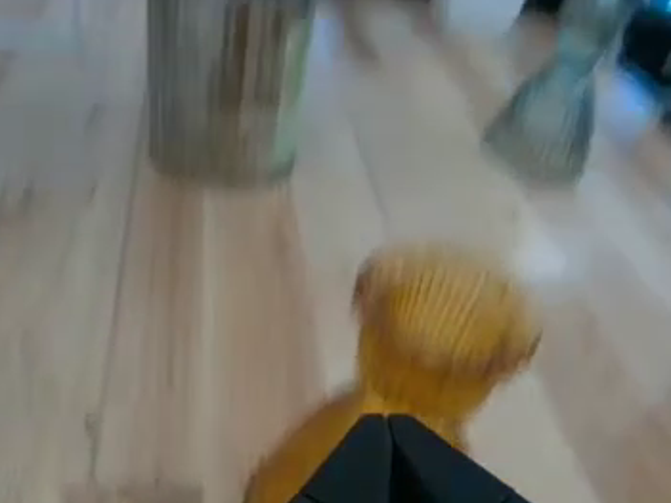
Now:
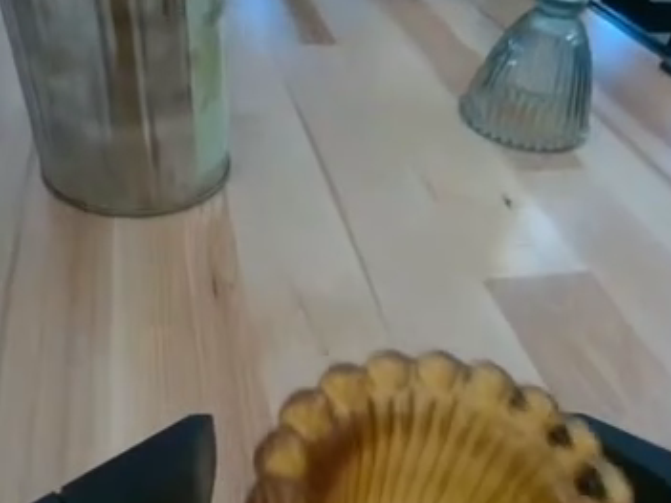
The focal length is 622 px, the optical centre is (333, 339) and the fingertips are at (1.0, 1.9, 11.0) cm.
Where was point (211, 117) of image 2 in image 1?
[288, 121]
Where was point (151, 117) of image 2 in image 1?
[247, 113]
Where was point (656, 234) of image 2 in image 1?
[630, 256]
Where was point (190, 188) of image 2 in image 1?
[265, 171]
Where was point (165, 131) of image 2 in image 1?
[254, 125]
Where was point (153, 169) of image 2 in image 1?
[242, 150]
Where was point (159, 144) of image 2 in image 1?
[249, 133]
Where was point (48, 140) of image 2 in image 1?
[165, 120]
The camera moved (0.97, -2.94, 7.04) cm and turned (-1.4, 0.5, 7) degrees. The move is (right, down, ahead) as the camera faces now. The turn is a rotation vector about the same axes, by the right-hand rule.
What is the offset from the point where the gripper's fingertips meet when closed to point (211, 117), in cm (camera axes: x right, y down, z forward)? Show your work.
Same point in image 1: (288, 121)
Lens distortion: small
Corrected for the turn = (288, 121) rotated by (1.4, -0.5, -7) degrees = (255, 111)
Shift in x = 255 - 211 = 44 px
Pixels from centre = 255 - 333 = -78 px
Depth = (focal length * move right - pixels from centre * move ahead) / shift = (622 * 0.97 - (-78) * 7.04) / 44 = (603.34 - (-549.12)) / 44 = 1152.46 / 44 = 26.2 cm
Right of the camera = (x - centre x) * depth / focal length = (211 - 333) * 26.2 / 622 = -5.1 cm
Down from the camera = (y - centre y) * depth / focal length = (117 - 339) * 26.2 / 622 = -9.4 cm
From the fingertips = (right, down, depth) - fingertips = (-5.1, -9.4, 26.2) - (1.0, 1.9, 11.0) = (-6.1, -11.3, 15.2) cm
Between the fingers? no
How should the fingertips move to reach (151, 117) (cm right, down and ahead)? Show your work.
Same point in image 1: (247, 113)
Lens distortion: small
Corrected for the turn = (247, 113) rotated by (1.4, -0.5, -7) degrees = (213, 108)
Shift in x = 213 - 151 = 62 px
Pixels from centre = 213 - 333 = -120 px
Depth = (focal length * move right - pixels from centre * move ahead) / shift = (622 * 0.97 - (-120) * 7.04) / 62 = (603.34 - (-844.8)) / 62 = 1448.14 / 62 = 23.4 cm
Right of the camera = (x - centre x) * depth / focal length = (151 - 333) * 23.4 / 622 = -6.8 cm
Down from the camera = (y - centre y) * depth / focal length = (117 - 339) * 23.4 / 622 = -8.4 cm
From the fingertips = (right, down, depth) - fingertips = (-6.8, -8.4, 23.4) - (1.0, 1.9, 11.0) = (-7.8, -10.3, 12.4) cm
Between the fingers? no
